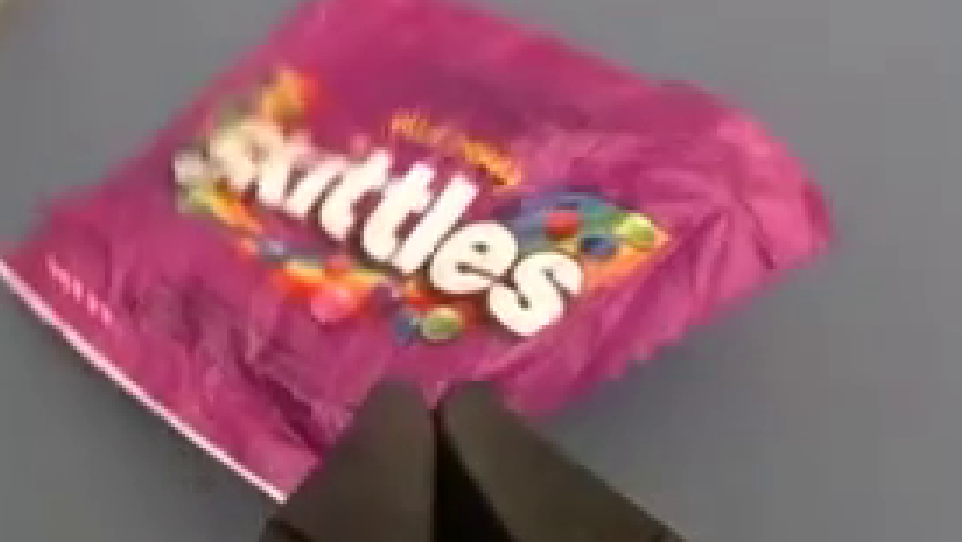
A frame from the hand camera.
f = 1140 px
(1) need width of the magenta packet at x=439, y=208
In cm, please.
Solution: 7.0 cm
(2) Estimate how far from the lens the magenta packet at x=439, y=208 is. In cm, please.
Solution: 13.4 cm
